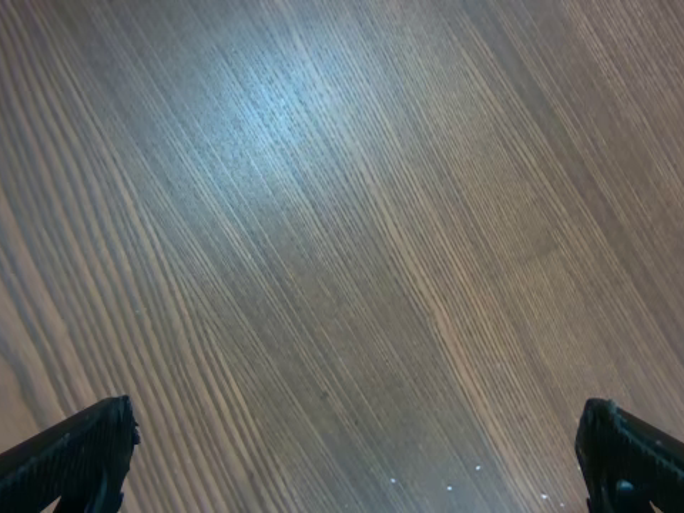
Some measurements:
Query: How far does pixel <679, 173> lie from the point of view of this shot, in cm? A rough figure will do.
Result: 31 cm or so.
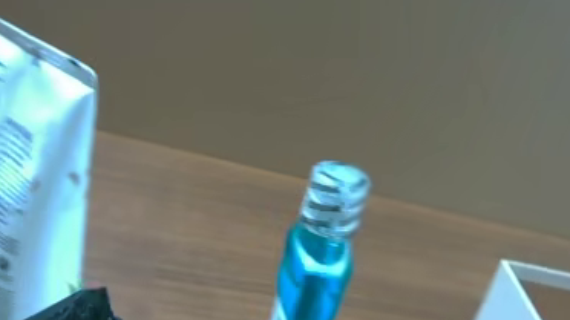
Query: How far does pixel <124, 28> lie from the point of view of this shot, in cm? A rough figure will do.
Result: 60 cm or so.
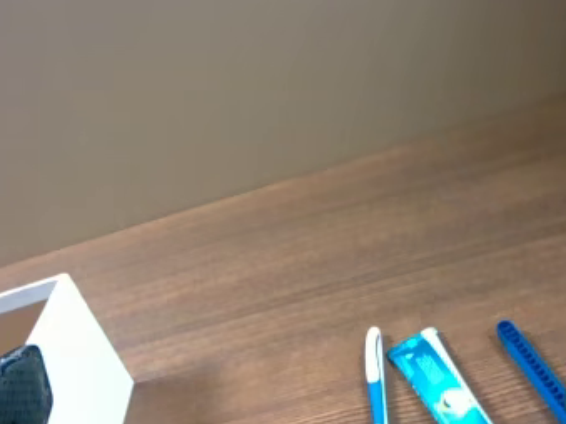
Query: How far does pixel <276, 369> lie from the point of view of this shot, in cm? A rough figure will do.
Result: 37 cm or so.
